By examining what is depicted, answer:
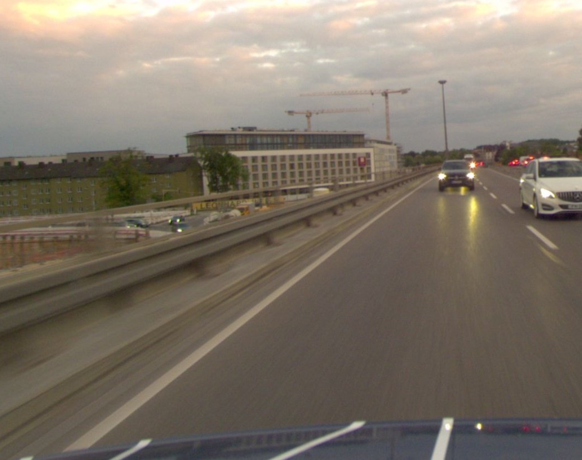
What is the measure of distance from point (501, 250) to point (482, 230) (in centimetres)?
261

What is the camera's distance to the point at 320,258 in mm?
9374

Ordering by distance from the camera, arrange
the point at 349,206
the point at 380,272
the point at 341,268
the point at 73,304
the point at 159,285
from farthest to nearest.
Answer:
the point at 349,206 → the point at 341,268 → the point at 380,272 → the point at 159,285 → the point at 73,304

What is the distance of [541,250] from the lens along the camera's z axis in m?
8.19

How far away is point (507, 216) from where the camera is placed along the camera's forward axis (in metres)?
13.2

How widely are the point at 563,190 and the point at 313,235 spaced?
685 cm

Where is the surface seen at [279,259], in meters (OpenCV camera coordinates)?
(-0.08, 0.46, 8.53)

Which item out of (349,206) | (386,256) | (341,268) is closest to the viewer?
(341,268)

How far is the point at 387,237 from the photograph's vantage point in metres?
11.2

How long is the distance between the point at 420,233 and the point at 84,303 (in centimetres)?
784

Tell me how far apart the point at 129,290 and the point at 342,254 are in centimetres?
480

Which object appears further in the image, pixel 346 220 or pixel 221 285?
pixel 346 220

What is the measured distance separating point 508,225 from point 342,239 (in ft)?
13.3

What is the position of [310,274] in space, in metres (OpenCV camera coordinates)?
(0.39, 0.67, 8.13)

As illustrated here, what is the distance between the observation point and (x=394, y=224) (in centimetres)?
1322

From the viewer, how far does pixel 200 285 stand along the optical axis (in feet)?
23.0

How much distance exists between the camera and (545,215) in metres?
13.0

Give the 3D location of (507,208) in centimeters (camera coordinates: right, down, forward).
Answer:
(698, -60, 1536)

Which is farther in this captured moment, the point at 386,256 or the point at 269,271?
the point at 386,256

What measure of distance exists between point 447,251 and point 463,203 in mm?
9948

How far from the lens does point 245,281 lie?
23.7 feet

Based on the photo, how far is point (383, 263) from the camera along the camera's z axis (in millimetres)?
8489

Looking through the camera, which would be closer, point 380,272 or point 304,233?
point 380,272
